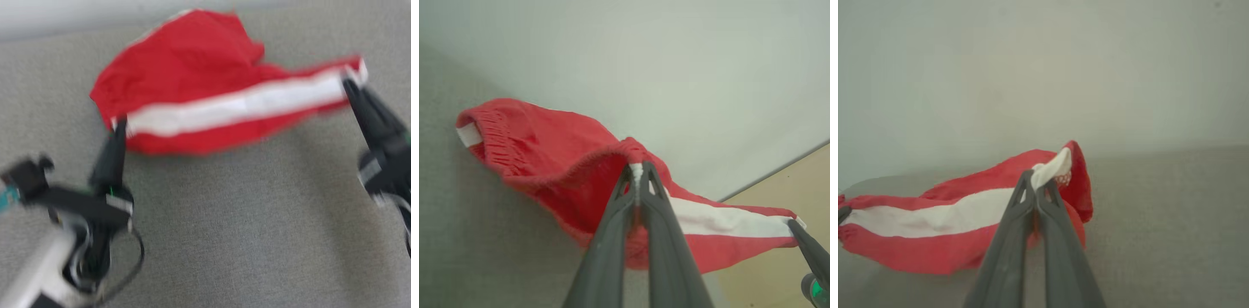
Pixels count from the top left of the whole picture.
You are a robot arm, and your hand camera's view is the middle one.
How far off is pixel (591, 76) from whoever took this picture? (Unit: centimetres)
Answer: 46.1 centimetres
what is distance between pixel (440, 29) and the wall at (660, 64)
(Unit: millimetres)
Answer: 407 millimetres
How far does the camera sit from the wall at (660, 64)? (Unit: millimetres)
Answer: 490 millimetres
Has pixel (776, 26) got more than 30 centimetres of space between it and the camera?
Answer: Yes
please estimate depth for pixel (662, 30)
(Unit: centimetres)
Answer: 43.7 centimetres
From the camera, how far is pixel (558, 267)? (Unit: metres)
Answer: 0.184 metres
